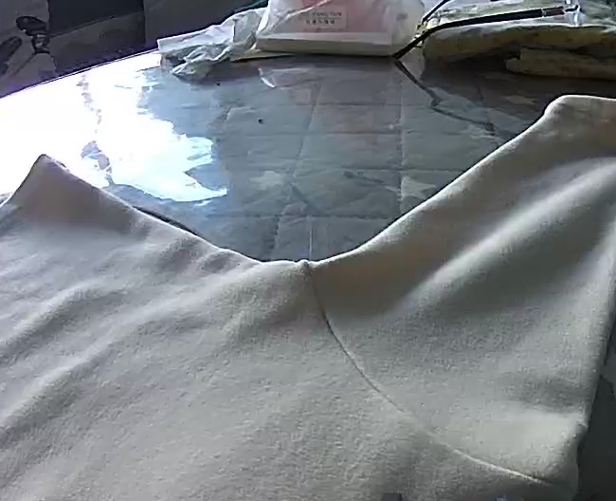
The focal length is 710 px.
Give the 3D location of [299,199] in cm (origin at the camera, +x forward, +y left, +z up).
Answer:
(33.0, 0.4, 2.4)

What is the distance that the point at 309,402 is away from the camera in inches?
7.96

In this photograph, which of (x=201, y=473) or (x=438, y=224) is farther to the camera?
(x=438, y=224)

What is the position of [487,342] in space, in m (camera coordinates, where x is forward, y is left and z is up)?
(0.221, -0.058, -0.029)

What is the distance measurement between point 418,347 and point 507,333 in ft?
0.102

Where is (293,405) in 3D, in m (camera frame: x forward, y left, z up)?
(0.203, 0.005, -0.045)

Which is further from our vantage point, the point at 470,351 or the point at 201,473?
the point at 470,351

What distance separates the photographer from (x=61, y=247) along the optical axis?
312 mm

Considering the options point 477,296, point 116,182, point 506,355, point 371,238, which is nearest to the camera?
point 506,355

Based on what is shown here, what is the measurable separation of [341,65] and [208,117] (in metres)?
0.131

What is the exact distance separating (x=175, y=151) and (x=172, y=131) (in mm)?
36

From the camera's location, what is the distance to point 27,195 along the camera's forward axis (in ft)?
1.145

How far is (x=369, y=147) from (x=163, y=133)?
0.434 ft

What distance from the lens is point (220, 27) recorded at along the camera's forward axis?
1.939 ft

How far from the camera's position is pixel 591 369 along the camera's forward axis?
20.4 centimetres

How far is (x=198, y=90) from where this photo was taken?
0.497 metres

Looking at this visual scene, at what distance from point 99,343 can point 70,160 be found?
7.59 inches

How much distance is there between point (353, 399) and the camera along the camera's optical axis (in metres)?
0.200

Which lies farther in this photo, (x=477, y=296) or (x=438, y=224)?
(x=438, y=224)

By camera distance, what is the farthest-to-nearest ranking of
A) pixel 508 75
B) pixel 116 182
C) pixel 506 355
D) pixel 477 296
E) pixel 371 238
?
pixel 508 75 > pixel 116 182 > pixel 371 238 > pixel 477 296 > pixel 506 355

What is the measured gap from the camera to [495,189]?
0.308 meters

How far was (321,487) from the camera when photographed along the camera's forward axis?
0.175m

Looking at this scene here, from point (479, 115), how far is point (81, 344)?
28.3 cm
